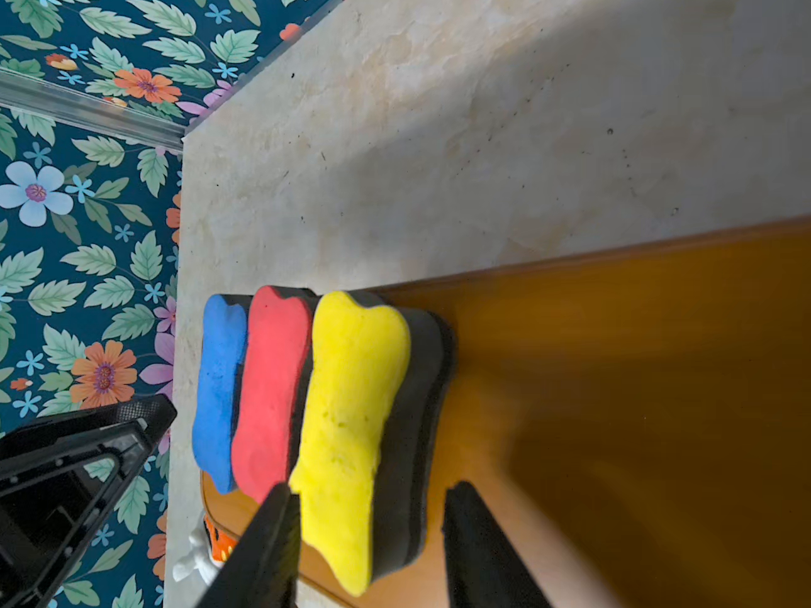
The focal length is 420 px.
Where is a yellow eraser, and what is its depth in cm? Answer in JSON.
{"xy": [362, 337], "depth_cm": 10.9}
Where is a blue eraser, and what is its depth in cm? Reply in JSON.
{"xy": [223, 342], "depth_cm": 17.1}
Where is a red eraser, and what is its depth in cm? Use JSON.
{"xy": [278, 316], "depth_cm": 14.1}
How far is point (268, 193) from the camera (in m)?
0.48
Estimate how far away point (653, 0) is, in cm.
21.7
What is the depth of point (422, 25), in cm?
33.1
